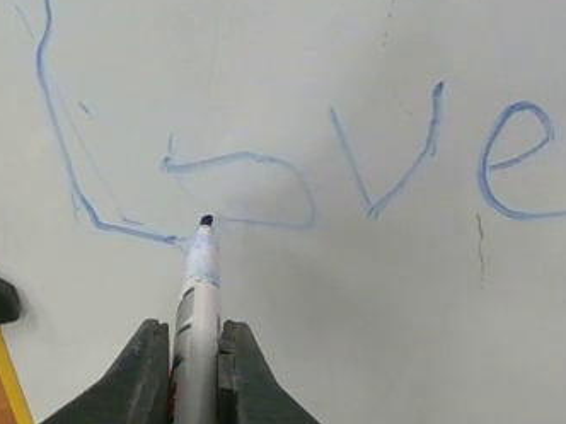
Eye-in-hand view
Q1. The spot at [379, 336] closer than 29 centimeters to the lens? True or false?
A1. true

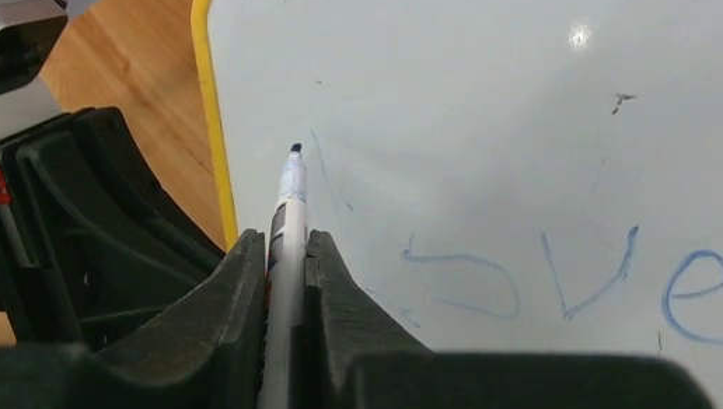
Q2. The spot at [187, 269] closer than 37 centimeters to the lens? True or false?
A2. true

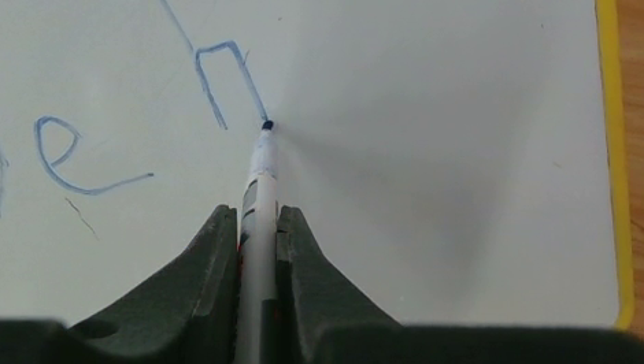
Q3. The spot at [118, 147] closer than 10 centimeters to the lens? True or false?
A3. false

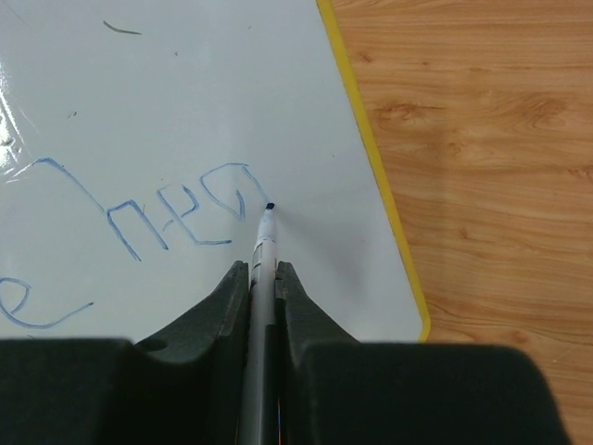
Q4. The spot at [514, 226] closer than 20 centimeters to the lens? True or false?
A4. false

